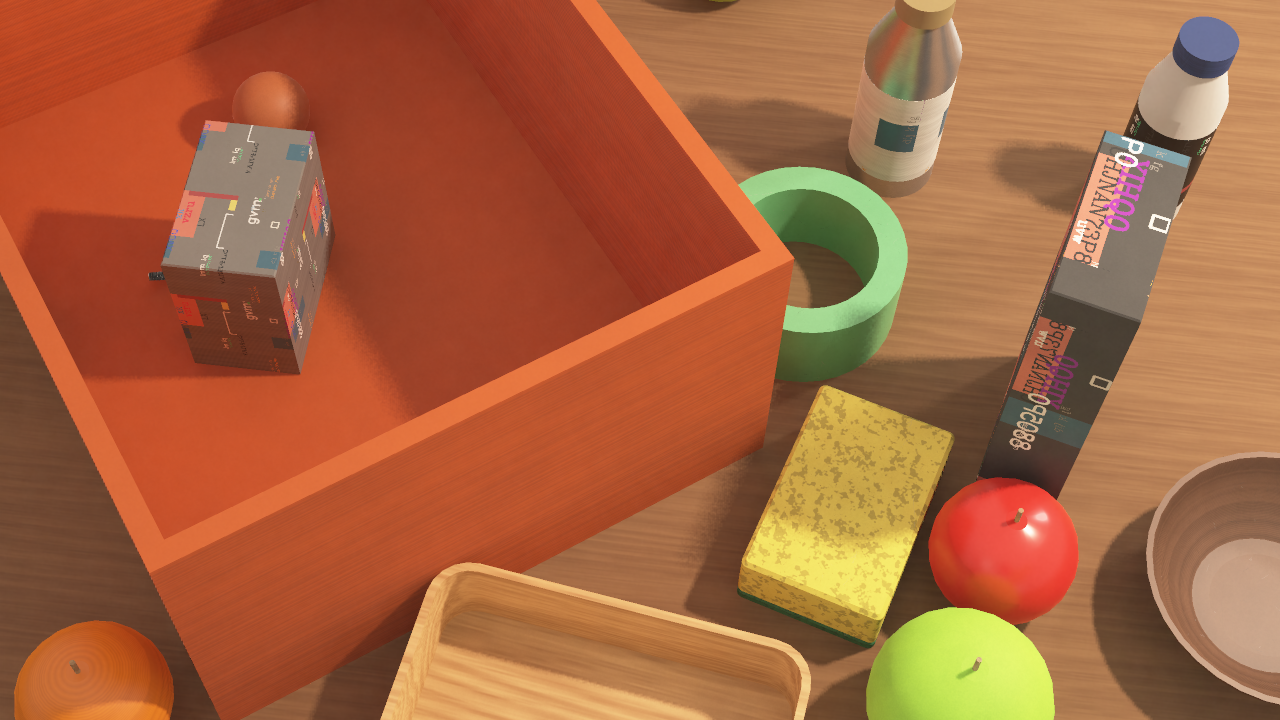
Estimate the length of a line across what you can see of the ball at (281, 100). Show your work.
Actual size ≈ 4.0 cm
Opposite edges: (234, 95), (309, 103)
Apparent size = √((309 − 234)² + (103 − 95)²) = 75 px
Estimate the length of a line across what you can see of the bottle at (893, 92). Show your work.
Actual size ≈ 4.8 cm
Opposite edges: (859, 86), (949, 104)
Apparent size = √((949 − 859)² + (104 − 86)²) = 92 px
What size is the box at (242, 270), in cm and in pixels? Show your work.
Actual size ≈ 12.8 cm
Opposite edges: (219, 365), (278, 128)
Apparent size = √((278 − 219)² + (365 − 128)²) = 244 px
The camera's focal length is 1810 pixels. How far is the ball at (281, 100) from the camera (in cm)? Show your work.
Depth = focal length × actual size ÷ apparent size = 1810 × 4.0 ÷ 75 = 96.5 cm
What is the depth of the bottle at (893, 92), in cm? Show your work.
Depth = focal length × actual size ÷ apparent size = 1810 × 4.8 ÷ 92 = 94.4 cm
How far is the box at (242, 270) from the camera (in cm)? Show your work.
Depth = focal length × actual size ÷ apparent size = 1810 × 12.8 ÷ 244 = 95.0 cm
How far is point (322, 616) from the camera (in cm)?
81.2
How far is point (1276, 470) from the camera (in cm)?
89.7
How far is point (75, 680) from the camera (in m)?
0.790
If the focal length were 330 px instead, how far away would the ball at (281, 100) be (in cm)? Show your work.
Depth = focal length × actual size ÷ apparent size = 330 × 4.0 ÷ 75 = 17.6 cm
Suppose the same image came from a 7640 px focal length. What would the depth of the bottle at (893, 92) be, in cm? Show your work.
Depth = focal length × actual size ÷ apparent size = 7640 × 4.8 ÷ 92 = 398.6 cm
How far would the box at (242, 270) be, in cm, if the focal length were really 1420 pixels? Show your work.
Depth = focal length × actual size ÷ apparent size = 1420 × 12.8 ÷ 244 = 74.5 cm
